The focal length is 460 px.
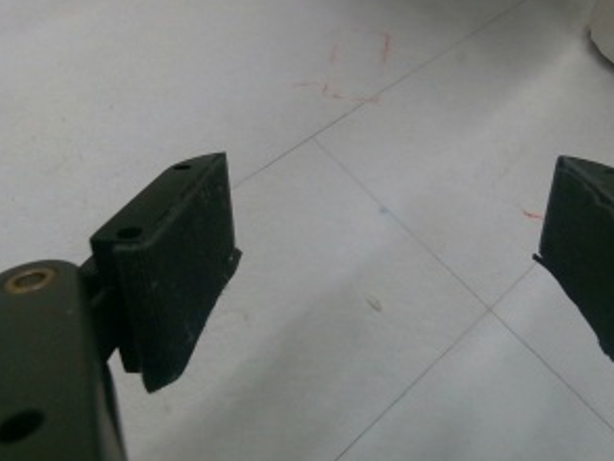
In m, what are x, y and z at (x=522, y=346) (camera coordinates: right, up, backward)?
(0.068, -0.037, -0.136)

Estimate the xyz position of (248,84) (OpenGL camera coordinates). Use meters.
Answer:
(-0.024, 0.061, -0.194)

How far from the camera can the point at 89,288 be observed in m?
0.08

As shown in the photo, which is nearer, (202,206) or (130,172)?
(202,206)

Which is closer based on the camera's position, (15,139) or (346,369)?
(346,369)

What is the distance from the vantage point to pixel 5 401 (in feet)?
0.19

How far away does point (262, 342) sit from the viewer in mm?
143

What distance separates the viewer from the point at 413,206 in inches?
6.39

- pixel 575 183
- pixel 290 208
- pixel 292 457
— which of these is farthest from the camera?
pixel 290 208

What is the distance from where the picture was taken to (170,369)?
0.08 m

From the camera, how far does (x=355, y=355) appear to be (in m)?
0.14

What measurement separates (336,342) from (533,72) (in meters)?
0.15

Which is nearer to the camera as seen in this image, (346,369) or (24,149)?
(346,369)

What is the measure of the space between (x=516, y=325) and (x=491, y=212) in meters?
0.04

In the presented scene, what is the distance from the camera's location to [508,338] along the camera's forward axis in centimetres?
13.8

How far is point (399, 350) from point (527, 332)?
0.137ft

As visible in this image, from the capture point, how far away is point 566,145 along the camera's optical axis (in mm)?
172

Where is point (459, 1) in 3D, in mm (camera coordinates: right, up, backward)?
(75, 113, -214)

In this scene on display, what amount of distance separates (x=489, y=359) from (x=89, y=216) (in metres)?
0.14

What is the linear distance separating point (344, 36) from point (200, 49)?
64 millimetres

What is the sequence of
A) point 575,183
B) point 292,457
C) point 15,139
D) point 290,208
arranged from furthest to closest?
1. point 15,139
2. point 290,208
3. point 292,457
4. point 575,183

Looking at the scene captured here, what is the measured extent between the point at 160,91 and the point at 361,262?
11.2cm

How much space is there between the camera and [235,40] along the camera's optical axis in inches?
8.17
